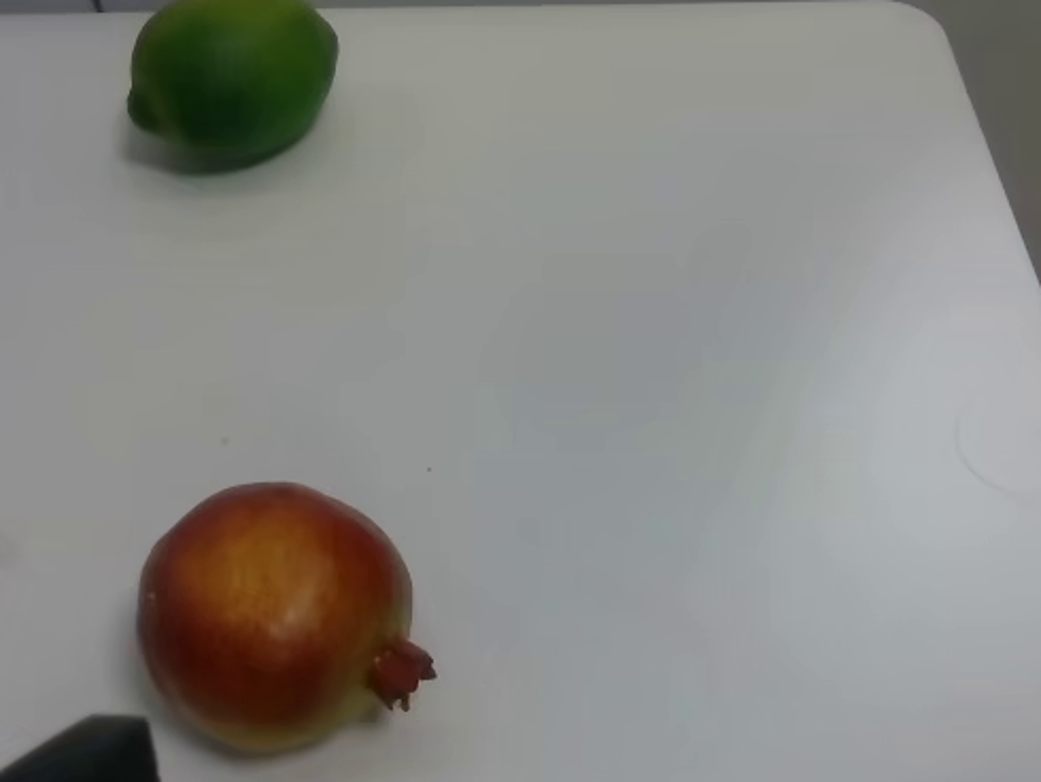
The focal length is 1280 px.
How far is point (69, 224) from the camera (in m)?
0.544
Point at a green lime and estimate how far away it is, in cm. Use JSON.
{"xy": [232, 64], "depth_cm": 50.1}
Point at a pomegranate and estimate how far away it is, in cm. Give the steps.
Pixel: (275, 591)
Edges: (234, 487), (317, 737)
Size in the image = sqrt((317 - 234)^2 + (737 - 487)^2) = 263 px
True size: about 7.4 cm
Depth = focal length * true size / size in the image = 1280 * 7.4 / 263 = 36.0 cm
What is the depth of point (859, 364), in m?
0.475
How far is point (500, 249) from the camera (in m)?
0.524
